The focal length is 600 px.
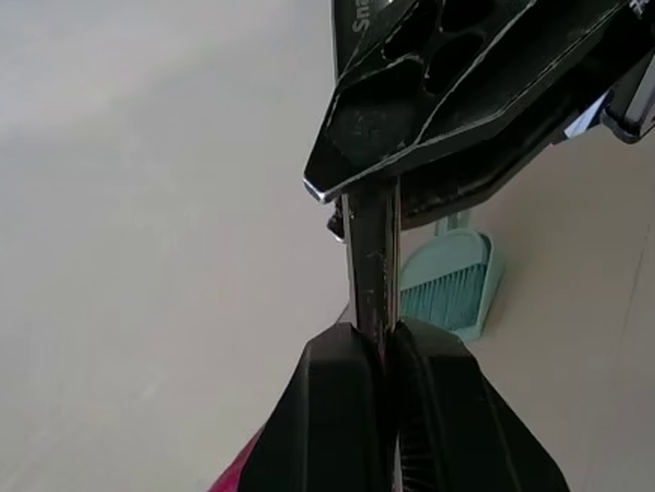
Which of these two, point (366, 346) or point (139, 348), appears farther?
point (139, 348)

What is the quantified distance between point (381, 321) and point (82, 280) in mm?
682

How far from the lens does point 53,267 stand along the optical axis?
0.690 meters

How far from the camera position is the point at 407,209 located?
0.116 meters

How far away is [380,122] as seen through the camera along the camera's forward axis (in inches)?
3.58

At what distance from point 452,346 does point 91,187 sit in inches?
27.54

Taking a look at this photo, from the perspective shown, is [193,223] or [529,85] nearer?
[529,85]

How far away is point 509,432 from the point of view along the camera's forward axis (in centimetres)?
6.8

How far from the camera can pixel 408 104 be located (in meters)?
0.090

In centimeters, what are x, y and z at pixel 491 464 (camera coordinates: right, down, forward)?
(1.8, 2.4, 6.4)

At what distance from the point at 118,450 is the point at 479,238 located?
485 mm

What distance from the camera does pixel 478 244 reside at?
1.822 ft

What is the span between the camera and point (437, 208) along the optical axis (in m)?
0.119

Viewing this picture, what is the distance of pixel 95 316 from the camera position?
710 millimetres

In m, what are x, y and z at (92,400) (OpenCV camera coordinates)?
(-0.279, 0.185, 0.689)

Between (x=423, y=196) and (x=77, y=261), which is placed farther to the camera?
(x=77, y=261)

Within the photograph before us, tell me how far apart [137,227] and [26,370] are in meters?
0.215

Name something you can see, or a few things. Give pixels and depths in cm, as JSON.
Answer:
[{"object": "spoon", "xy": [372, 262], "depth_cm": 9.6}]
